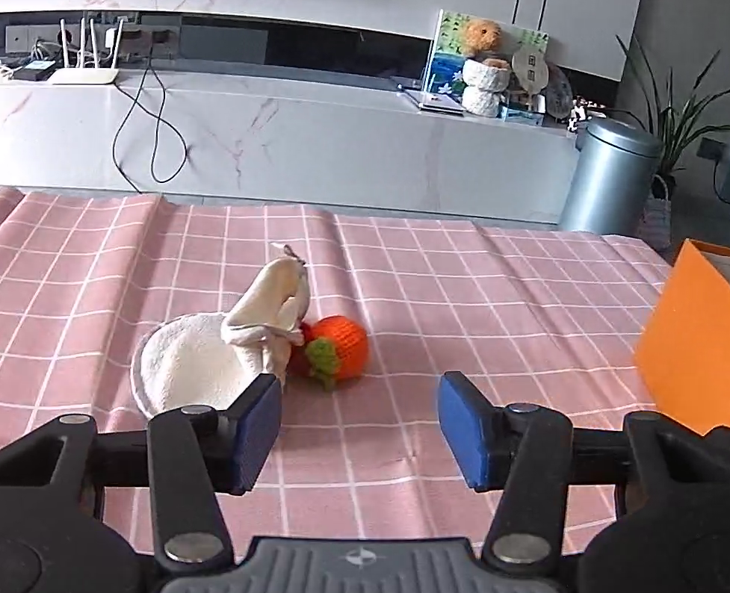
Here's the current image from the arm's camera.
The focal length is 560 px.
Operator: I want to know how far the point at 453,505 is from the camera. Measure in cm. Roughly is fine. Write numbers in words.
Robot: Twenty-nine centimetres.
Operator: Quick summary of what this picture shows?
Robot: A two-jaw gripper faces a pink checked cloth with a cream fabric item and a knitted orange toy on it, with a marble-look TV bench, a metallic bin and a plant behind.
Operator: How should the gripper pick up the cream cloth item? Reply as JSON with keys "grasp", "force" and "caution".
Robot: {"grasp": "pinch the raised fold from above", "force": "light", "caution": "it is soft and touches its neighbour, so lift slowly to avoid dragging that along"}
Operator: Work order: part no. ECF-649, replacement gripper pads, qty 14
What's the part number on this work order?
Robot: ECF-649
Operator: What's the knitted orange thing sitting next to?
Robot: It's next to the cream cloth item, on its right.
